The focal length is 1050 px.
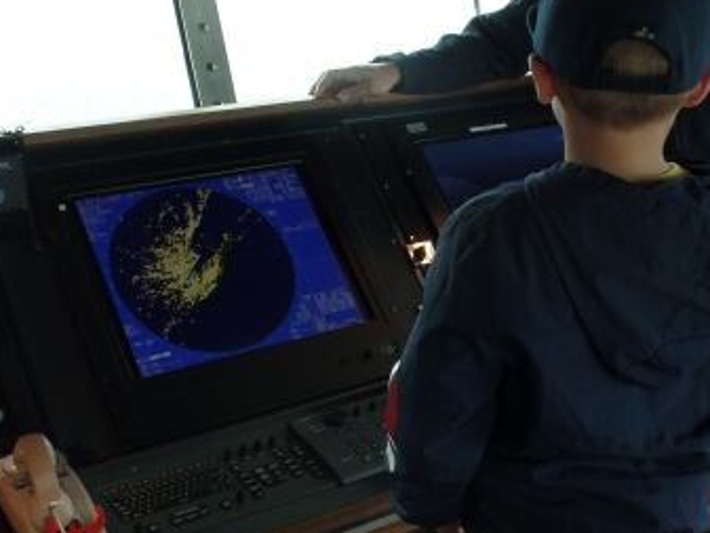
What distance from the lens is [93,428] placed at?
5.04ft

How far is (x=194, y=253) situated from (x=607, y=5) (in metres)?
0.87

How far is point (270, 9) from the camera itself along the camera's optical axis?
2763mm

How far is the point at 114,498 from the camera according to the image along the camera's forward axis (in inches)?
56.6

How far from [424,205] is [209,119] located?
43 centimetres

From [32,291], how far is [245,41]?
4.03 ft

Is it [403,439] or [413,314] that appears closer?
[403,439]

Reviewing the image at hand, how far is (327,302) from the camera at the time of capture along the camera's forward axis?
5.87ft

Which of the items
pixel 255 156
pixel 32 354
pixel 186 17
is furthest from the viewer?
pixel 186 17

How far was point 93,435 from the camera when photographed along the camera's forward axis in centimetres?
153

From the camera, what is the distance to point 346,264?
183cm

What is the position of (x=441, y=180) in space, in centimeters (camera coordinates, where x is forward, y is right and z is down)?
(203, 17, -17)

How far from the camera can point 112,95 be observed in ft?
8.71

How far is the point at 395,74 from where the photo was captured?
194cm

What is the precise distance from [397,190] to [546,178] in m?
0.81

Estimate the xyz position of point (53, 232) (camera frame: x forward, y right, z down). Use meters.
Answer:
(1.64, -0.46, -0.05)

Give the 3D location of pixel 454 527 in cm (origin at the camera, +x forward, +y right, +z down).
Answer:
(136, 13, 34)

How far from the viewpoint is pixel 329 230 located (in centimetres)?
185

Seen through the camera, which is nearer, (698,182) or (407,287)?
(698,182)

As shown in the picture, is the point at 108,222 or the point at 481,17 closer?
the point at 108,222

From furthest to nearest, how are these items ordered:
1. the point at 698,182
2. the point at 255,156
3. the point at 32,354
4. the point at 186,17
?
the point at 186,17
the point at 255,156
the point at 32,354
the point at 698,182

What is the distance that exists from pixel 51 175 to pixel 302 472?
2.02 ft

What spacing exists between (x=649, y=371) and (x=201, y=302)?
2.58 ft
